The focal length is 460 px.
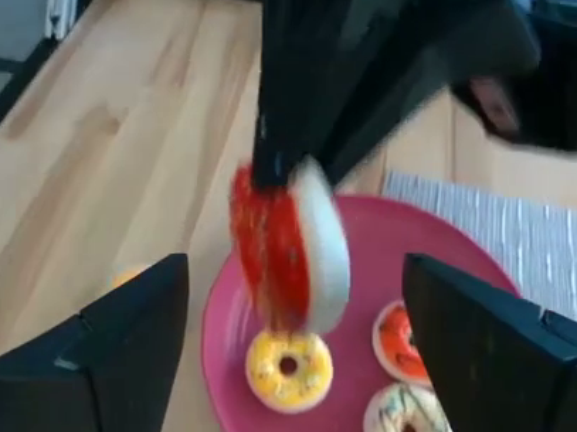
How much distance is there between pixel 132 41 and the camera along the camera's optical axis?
17.21 inches

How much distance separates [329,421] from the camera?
265mm

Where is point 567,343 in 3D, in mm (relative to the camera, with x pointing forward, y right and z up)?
(68, 40, -18)

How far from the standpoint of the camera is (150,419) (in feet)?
0.261

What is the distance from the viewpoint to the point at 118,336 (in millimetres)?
66

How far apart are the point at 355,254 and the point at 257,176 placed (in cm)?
22.7

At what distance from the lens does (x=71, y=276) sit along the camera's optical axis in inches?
11.91

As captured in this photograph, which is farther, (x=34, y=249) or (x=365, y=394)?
(x=34, y=249)

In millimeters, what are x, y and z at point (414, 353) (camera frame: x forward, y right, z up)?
(268, 71, -78)

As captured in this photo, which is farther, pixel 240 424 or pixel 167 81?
pixel 167 81

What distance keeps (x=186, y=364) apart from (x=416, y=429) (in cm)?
13.4

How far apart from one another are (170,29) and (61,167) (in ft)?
0.623

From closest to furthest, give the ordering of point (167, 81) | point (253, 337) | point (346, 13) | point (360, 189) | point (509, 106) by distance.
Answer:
point (346, 13), point (509, 106), point (253, 337), point (360, 189), point (167, 81)

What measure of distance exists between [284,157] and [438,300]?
4.2cm

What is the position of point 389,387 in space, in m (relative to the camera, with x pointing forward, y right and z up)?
(0.263, 0.056, -0.095)

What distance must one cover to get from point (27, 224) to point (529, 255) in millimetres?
360

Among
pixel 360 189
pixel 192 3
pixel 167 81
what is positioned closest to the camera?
pixel 360 189

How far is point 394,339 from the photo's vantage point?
0.273m

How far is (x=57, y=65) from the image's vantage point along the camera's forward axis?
0.410 m

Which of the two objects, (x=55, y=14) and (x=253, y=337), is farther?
(x=55, y=14)

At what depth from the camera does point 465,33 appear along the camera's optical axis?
0.120 meters

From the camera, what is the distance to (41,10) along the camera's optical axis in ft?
1.473

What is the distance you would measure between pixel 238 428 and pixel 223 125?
0.774 ft
